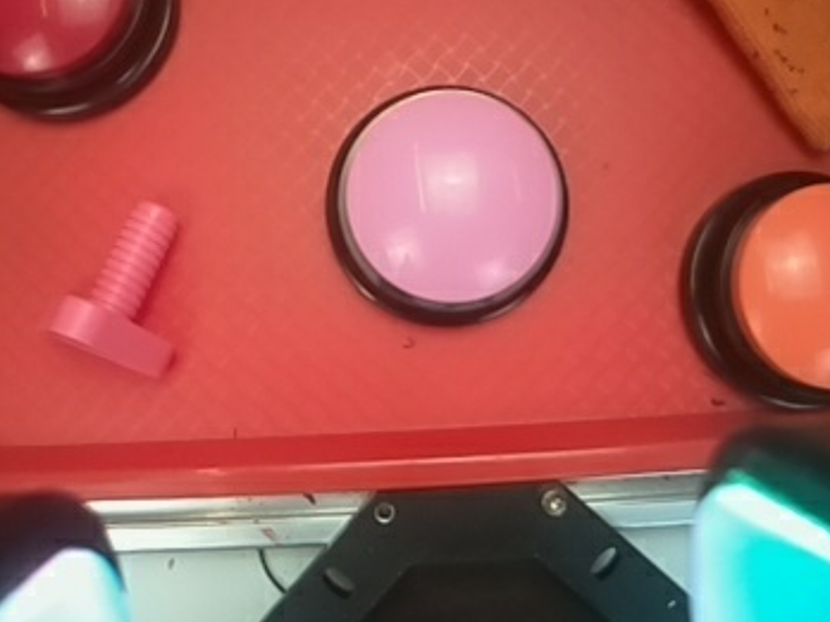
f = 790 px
1. What's the grasp width for the pink button at (444, 201)?
It measures about 79 mm.
2. distance the pink bolt at (122, 289) and the pink button at (444, 201)
About 113 mm.
3. From this vantage point, how far off is the pink bolt at (122, 289)?
That's 265 mm.
